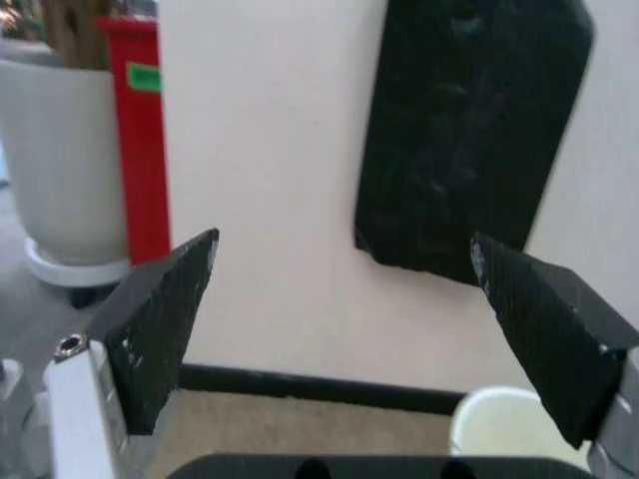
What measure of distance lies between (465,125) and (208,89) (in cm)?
45.1

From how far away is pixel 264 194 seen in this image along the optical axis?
25.03 inches

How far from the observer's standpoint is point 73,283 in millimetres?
893

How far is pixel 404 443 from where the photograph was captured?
0.726 meters

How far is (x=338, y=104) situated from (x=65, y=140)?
2.186 ft

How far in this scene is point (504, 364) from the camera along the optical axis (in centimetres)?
74.2

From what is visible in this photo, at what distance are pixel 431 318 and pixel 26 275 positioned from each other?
1.205 m

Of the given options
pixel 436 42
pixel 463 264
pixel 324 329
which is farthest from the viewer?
pixel 324 329

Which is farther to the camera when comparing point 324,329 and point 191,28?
point 324,329

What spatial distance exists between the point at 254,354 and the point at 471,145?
0.556 metres

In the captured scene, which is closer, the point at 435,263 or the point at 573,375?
the point at 573,375

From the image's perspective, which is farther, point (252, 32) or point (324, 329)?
point (324, 329)

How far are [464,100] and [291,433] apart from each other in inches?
23.76

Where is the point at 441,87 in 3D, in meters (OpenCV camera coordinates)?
(0.203, -0.188, 0.527)

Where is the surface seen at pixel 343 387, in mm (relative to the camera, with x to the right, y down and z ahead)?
(63, 263, 772)

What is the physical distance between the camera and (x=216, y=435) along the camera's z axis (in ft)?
2.258

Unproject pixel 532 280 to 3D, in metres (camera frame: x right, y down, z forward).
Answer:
(0.063, 0.009, 0.094)

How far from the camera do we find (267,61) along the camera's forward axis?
0.566 metres

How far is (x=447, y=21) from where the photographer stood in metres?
0.503

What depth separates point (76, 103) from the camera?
0.748 metres

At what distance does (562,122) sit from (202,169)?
634 millimetres

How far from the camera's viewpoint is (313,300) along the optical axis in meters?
0.705

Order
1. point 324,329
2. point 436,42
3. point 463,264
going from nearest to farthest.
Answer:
point 436,42 < point 463,264 < point 324,329
